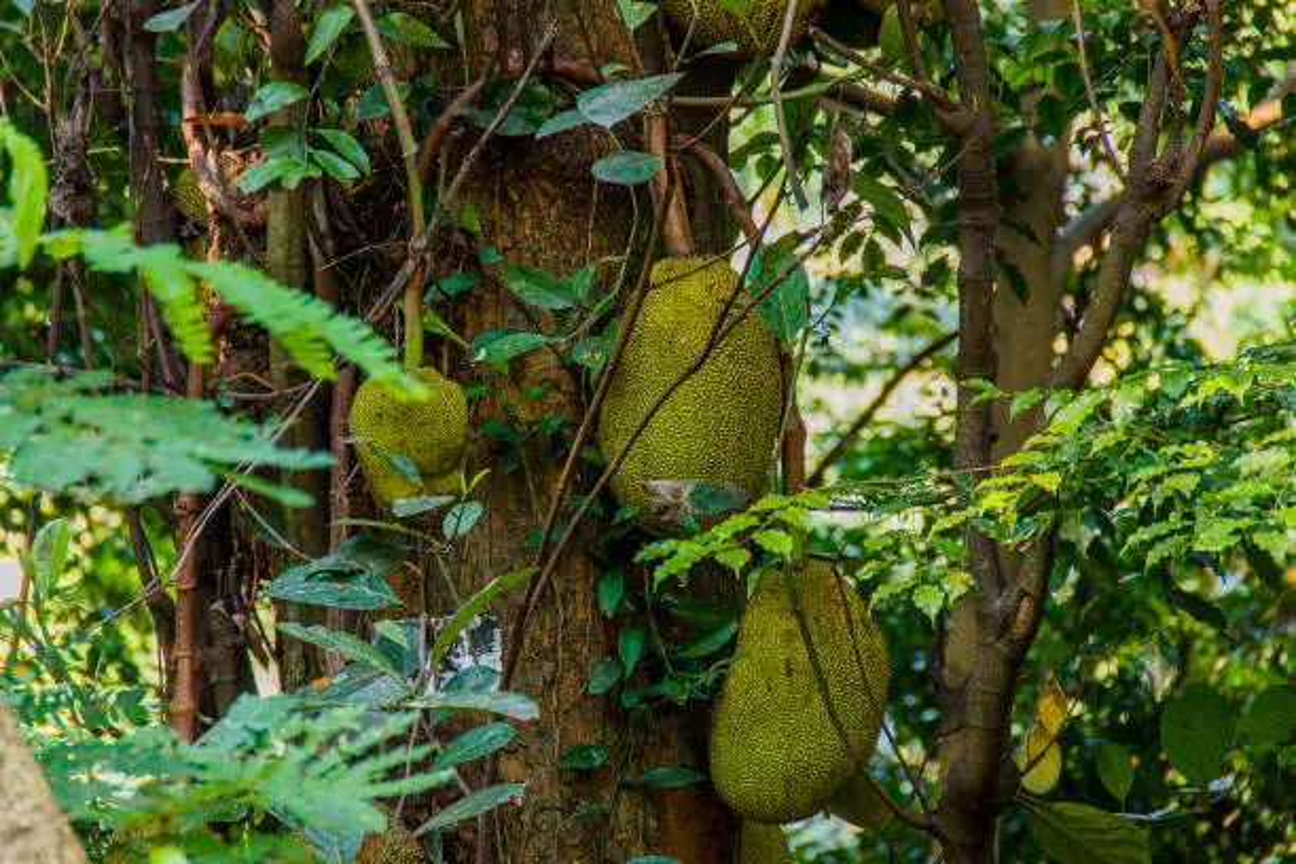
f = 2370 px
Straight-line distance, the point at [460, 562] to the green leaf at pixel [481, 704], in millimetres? Estimated: 983 mm.
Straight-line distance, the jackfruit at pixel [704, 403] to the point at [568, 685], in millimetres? Estimated: 497 mm.
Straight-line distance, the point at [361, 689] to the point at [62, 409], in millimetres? Estimated: 1258 mm.
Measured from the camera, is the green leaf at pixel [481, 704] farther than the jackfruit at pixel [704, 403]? Nope.
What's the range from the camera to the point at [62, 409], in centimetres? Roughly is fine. Depth: 212 cm.
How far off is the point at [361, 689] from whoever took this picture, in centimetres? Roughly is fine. The point at [361, 689] sits about 331 cm away.
